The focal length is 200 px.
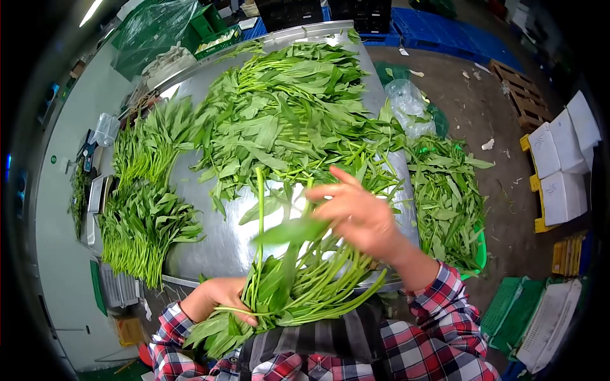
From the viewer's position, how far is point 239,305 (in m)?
0.232

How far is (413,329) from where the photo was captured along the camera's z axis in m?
0.173

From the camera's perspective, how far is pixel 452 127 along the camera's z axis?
4.360 ft

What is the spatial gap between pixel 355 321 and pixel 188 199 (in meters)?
0.657

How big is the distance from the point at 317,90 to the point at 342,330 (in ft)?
1.908

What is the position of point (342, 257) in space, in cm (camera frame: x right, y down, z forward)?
(5.2, 10.2, 28.6)

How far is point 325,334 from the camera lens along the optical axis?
0.206 m

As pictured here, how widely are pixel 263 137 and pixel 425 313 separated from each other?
0.544m

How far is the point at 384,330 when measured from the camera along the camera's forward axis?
7.83 inches

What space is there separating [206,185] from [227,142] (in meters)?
0.165

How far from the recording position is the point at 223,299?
0.241m

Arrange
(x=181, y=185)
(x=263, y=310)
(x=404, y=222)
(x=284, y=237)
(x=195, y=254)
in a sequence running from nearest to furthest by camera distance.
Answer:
1. (x=284, y=237)
2. (x=263, y=310)
3. (x=404, y=222)
4. (x=195, y=254)
5. (x=181, y=185)

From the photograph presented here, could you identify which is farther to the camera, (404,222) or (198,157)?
(198,157)

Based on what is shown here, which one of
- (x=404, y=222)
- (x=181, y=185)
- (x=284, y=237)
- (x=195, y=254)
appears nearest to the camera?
(x=284, y=237)

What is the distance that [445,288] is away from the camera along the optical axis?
0.689ft

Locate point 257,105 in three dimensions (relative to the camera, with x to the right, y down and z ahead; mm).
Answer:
(-156, -258, 536)

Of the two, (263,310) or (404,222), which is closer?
(263,310)

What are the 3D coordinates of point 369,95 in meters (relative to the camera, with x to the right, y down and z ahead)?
(0.201, -0.314, 0.570)

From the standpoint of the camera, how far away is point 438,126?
845 mm

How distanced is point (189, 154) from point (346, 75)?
2.105 ft

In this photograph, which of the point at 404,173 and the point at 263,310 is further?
the point at 404,173

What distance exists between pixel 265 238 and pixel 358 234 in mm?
96

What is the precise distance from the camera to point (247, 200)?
0.558 m
